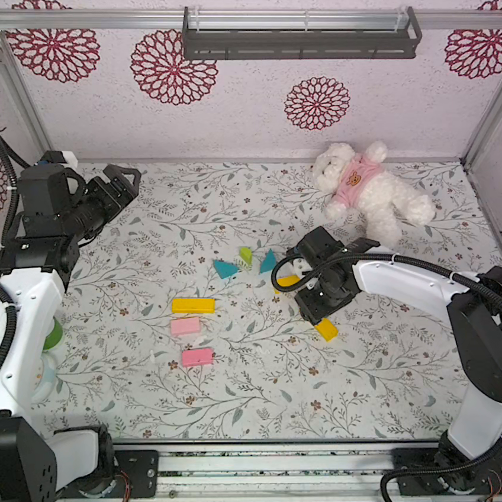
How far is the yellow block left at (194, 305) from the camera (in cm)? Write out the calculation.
Actual size: about 10.1 cm
Edges: (170, 305), (217, 305)
Size in pixels = 217 - 170 = 47 px
Focal length: about 440 px
Depth = focal length * actual size / size in pixels = 440 * 10.1 / 47 = 94.6 cm
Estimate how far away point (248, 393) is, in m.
0.846
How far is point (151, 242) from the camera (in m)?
1.069
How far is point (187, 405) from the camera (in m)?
0.829
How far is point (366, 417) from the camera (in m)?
0.821
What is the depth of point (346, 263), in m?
0.666
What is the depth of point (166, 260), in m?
1.039
